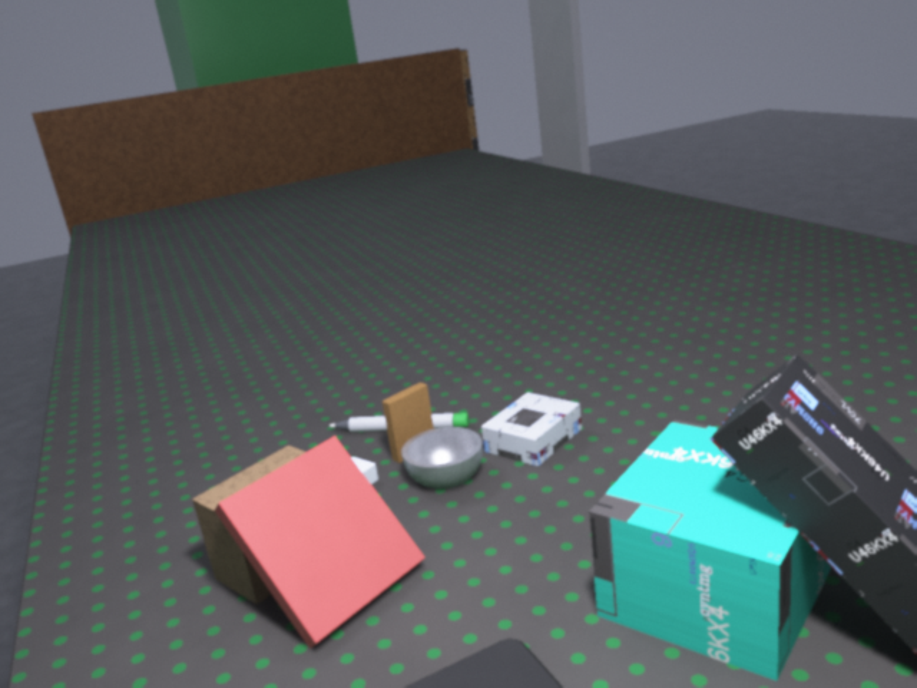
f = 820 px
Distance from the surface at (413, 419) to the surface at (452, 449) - 3.9 centimeters
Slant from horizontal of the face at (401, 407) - 89 deg
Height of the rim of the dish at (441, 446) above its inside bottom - 2.3 centimeters
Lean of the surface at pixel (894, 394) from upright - 90 deg
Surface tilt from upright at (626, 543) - 0 deg
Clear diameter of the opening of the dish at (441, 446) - 5.1 centimeters
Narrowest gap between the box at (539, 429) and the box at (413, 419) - 4.5 centimeters
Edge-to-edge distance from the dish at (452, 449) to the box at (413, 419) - 1.4 centimeters
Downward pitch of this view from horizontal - 22 deg
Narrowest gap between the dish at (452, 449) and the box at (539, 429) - 1.2 centimeters
